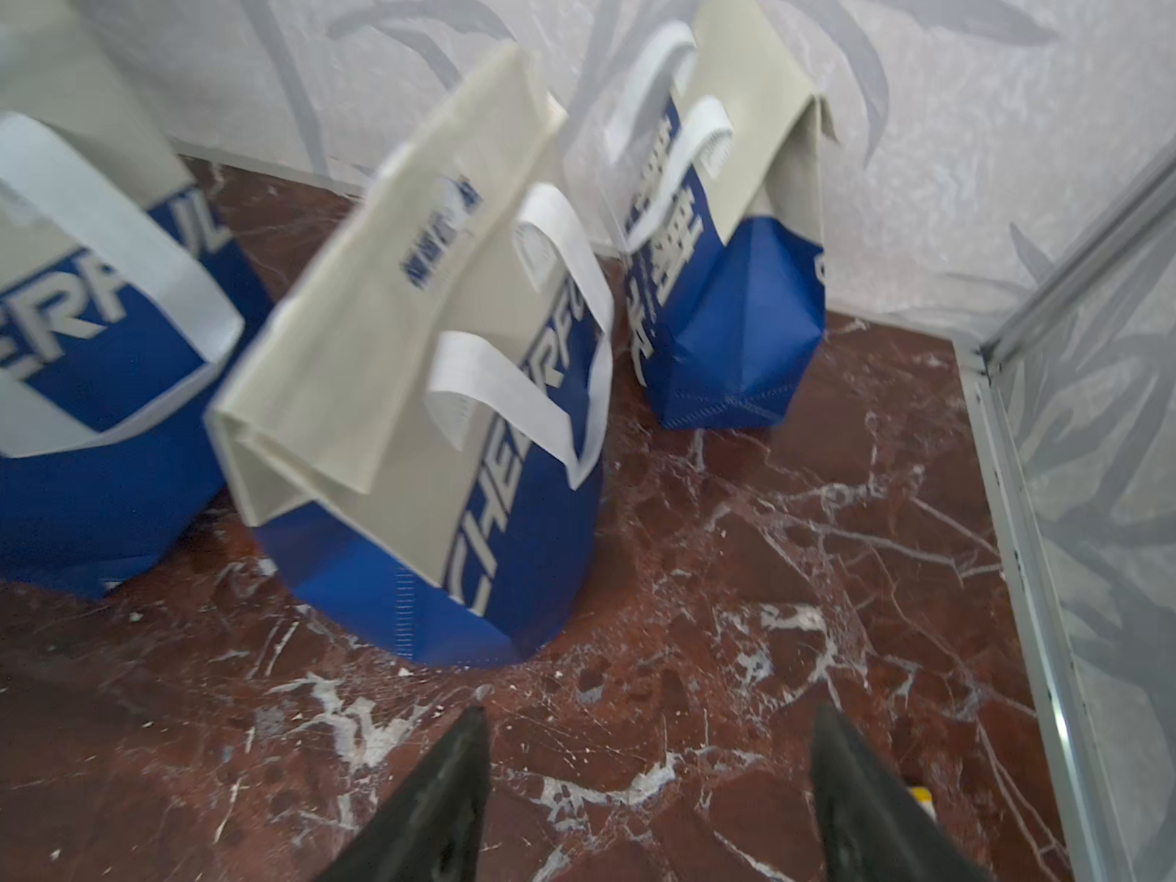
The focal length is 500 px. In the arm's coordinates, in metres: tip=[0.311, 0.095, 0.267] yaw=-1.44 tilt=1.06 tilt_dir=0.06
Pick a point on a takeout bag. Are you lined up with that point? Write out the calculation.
Takeout bag: pixel (406, 417)
Spot straight below the gripper: (599, 777)
Error right in the picture ≈ -0.076 m
Error up in the picture ≈ 0.084 m
Picture right, in the arm's axes = (cos(yaw), sin(yaw)) = (cos(-1.44), sin(-1.44)) = (0.130, -0.991)
Picture up, in the arm's axes = (-sin(yaw), cos(yaw)) = (0.991, 0.130)
Move = error right × picture right + error up × picture up = -0.076 × (0.130, -0.991) + 0.084 × (0.991, 0.130) = (0.073, 0.086) m
New position = tip + move = (0.311, 0.095) + (0.073, 0.086) = (0.384, 0.181) m
Distance to move = √(0.073² + 0.086²) = 0.113 m
Lined up (within 0.02 m)? 0.113 ≥ 0.02, so no
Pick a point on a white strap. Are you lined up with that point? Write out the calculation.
White strap: pixel (470, 372)
Spot straight below the gripper: (599, 777)
Error right in the picture ≈ -0.061 m
Error up in the picture ≈ 0.106 m
Picture right, in the arm's axes = (cos(yaw), sin(yaw)) = (cos(-1.44), sin(-1.44)) = (0.130, -0.991)
Picture up, in the arm's axes = (-sin(yaw), cos(yaw)) = (0.991, 0.130)
Move = error right × picture right + error up × picture up = -0.061 × (0.130, -0.991) + 0.106 × (0.991, 0.130) = (0.097, 0.074) m
New position = tip + move = (0.311, 0.095) + (0.097, 0.074) = (0.408, 0.169) m
Distance to move = √(0.097² + 0.074²) = 0.122 m
Lined up (within 0.02 m)? 0.122 ≥ 0.02, so no
